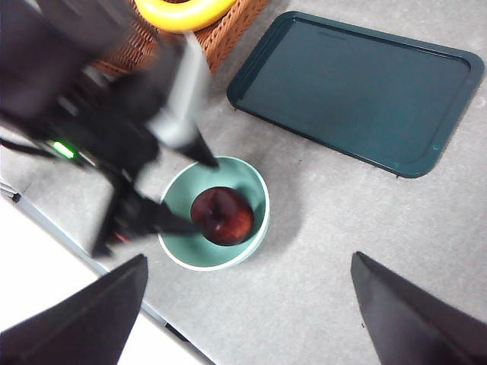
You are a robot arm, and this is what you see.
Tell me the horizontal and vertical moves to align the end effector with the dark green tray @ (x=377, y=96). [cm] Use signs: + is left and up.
-14.6, 2.0
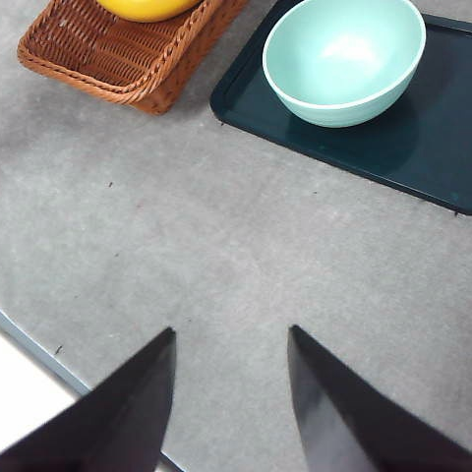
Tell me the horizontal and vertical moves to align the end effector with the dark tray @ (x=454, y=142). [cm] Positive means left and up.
-17.0, 1.5
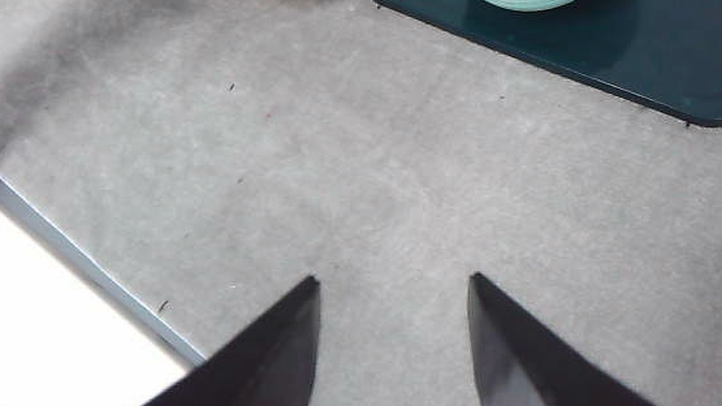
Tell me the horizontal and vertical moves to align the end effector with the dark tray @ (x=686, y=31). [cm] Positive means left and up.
-16.9, 1.5
